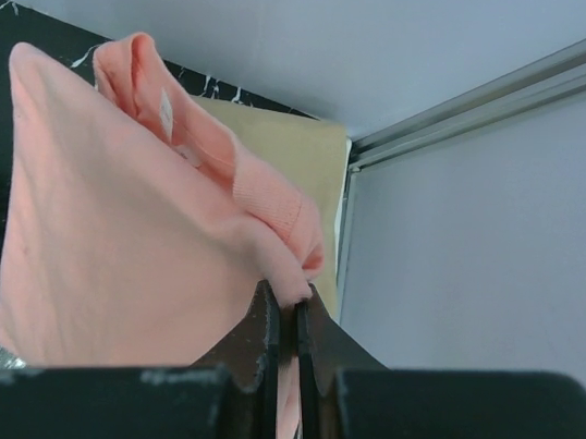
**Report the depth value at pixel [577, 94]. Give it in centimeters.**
31.3

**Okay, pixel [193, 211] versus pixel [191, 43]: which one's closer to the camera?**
pixel [193, 211]

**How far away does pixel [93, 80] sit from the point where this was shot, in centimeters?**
37.6

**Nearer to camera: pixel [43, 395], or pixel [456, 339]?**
pixel [43, 395]

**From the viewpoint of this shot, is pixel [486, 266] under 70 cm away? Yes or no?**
yes

